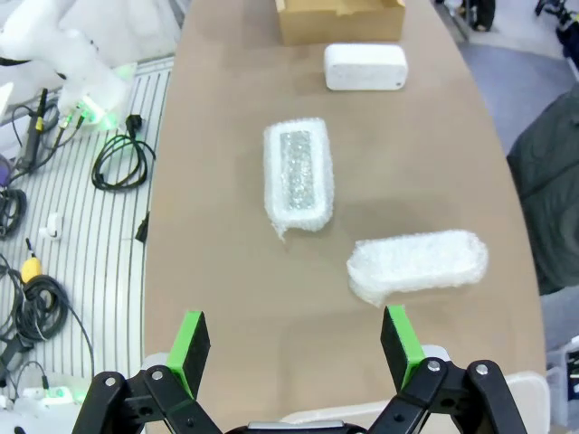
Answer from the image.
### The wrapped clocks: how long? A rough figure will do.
Approximately 15 centimetres

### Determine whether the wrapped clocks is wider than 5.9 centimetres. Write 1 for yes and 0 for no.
1

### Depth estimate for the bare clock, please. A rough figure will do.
Approximately 48 centimetres

